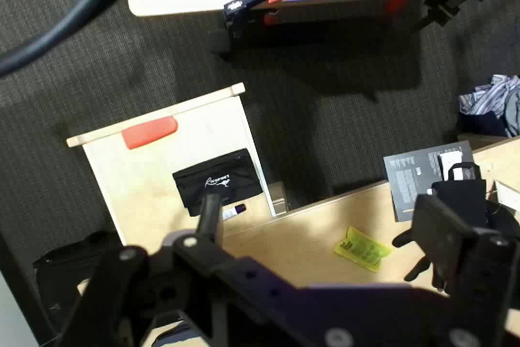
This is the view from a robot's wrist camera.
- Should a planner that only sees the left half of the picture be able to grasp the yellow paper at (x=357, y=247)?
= no
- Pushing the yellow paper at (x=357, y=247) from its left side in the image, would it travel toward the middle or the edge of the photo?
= the edge
